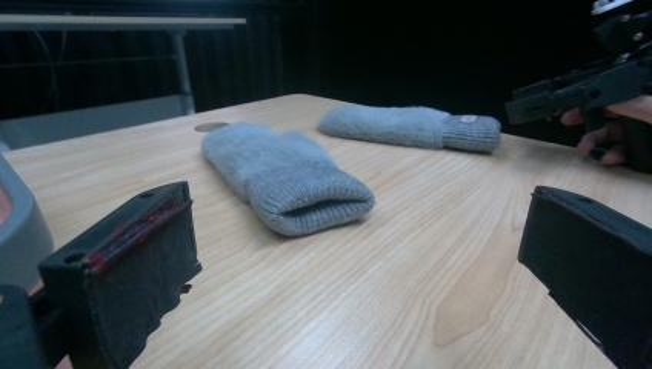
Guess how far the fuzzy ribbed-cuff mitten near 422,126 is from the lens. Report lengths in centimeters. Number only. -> 39.1
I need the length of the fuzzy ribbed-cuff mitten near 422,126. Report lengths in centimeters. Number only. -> 20.9
